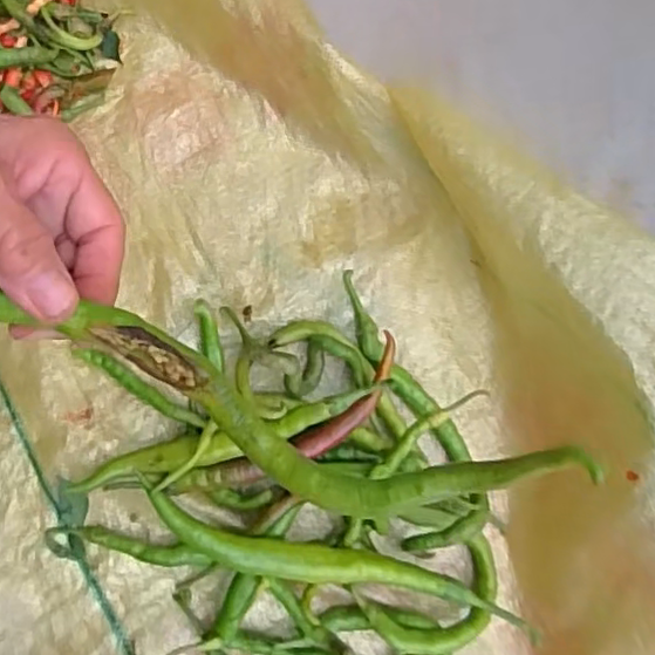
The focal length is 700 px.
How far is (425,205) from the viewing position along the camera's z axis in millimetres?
617

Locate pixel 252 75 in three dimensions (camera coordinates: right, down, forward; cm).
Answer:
(-6.3, -21.6, 57.2)

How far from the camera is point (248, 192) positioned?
1.933ft

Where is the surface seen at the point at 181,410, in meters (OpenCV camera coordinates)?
(-0.115, 0.059, 0.557)

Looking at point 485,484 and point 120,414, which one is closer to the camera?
point 485,484

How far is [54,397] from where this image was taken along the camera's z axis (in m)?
0.541

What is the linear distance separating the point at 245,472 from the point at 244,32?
0.343 m

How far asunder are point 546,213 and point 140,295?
31.3cm

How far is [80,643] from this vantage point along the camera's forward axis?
54.9 centimetres

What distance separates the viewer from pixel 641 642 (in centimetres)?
58.5

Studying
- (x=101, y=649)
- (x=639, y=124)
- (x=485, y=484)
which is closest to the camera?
(x=485, y=484)

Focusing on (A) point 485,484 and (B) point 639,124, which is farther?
(B) point 639,124

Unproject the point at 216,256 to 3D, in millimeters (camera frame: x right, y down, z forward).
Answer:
(-94, -61, 582)

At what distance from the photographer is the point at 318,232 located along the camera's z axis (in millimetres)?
602

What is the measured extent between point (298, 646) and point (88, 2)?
53.6 centimetres

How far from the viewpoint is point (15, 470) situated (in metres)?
0.542

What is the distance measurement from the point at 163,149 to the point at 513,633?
1.471ft

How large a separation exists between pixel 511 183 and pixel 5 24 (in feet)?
1.439

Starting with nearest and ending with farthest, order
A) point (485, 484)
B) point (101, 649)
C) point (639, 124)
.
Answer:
point (485, 484) < point (101, 649) < point (639, 124)

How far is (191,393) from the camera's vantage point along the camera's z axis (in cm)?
25.2

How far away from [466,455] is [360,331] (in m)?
0.117

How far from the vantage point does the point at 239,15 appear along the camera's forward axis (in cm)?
53.3

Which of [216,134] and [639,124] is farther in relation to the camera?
[639,124]
